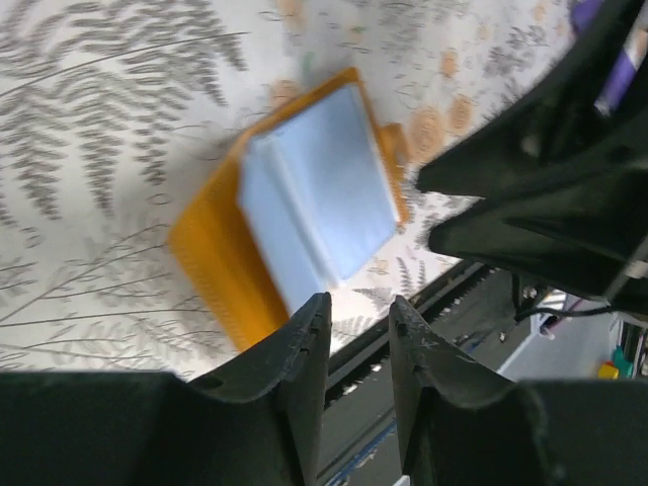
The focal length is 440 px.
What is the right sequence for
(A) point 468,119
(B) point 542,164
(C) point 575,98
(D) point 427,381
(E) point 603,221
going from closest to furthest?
(D) point 427,381, (E) point 603,221, (C) point 575,98, (B) point 542,164, (A) point 468,119

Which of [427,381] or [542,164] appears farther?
[542,164]

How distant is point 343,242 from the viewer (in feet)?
0.799

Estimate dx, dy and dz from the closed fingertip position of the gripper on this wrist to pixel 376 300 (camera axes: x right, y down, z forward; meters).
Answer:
(0.024, 0.018, 0.144)

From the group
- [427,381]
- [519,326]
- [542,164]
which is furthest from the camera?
[519,326]

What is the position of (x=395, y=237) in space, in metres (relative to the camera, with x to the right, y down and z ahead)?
(0.049, -0.004, 0.292)

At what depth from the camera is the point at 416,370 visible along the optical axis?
0.080 m

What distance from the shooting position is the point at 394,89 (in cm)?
26.3

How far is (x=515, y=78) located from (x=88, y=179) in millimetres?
327

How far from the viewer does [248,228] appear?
0.218 metres

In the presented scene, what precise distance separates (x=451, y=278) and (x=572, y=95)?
0.626ft

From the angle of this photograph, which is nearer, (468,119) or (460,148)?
(460,148)

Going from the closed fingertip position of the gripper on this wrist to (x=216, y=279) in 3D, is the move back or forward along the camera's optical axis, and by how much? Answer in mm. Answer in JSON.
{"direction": "forward", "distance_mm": 64}

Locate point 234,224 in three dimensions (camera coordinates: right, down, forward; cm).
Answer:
(-4.2, -0.9, 21.3)

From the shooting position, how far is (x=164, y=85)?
0.181m

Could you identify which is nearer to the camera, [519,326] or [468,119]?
[468,119]

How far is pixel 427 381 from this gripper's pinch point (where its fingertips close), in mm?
77

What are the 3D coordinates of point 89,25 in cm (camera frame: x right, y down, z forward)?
(-8.2, -7.7, 16.1)

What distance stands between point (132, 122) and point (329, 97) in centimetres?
9.3

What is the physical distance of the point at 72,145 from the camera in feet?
0.542

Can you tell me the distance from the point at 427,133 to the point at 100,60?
197mm

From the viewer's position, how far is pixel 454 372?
0.078m

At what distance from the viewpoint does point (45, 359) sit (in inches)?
6.83

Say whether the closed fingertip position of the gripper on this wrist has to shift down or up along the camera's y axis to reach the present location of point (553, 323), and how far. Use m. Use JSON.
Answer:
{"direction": "down", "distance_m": 0.079}

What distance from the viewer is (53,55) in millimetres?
156

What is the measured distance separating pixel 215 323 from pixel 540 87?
190 millimetres

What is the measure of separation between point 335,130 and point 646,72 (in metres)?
0.138
